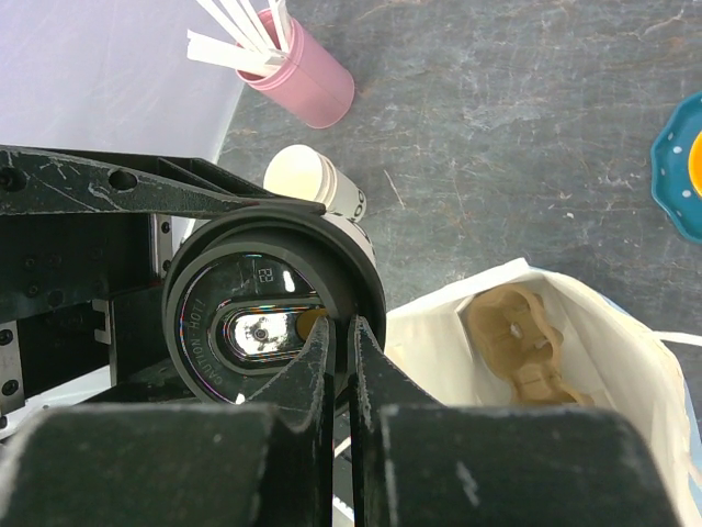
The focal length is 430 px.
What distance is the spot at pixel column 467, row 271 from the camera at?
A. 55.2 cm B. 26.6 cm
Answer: A
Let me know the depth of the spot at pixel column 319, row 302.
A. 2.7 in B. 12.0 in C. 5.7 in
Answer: C
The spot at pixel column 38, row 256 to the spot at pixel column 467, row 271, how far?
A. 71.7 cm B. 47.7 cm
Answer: B
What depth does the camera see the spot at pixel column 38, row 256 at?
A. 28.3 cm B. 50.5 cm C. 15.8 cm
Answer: C
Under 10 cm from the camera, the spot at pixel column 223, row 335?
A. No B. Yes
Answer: A
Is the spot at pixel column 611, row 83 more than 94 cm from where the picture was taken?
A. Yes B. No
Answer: B
